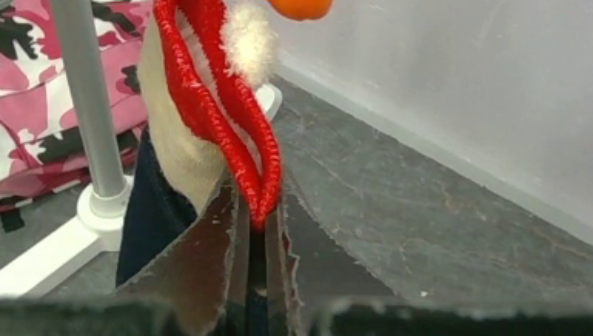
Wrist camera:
Q1. So which is further, pixel (190, 261) or the navy sock at (211, 93)?
A1. The navy sock at (211, 93) lies farther out.

Q2. Pixel (50, 204) — depth?
A2. 54.6 centimeters or so.

Q3. How far is pixel (50, 182) from the navy sock at (211, 93)?
A3. About 44.9 centimeters apart.

Q4. What is the depth value of pixel (489, 288)?
A4. I'd say 51.6 centimeters.

Q5. Camera-to-pixel (318, 71) range?
A5. 66.1 centimeters, roughly.

Q6. What distance separates pixel (33, 187) from pixel (318, 71)?
A6. 29.0 centimeters

Q7. Looking at this photo, what's the depth of pixel (330, 50)?
A7. Approximately 64.2 centimeters.

Q8. So how far is pixel (330, 50) from pixel (50, 204)?
A8. About 29.3 centimeters apart.

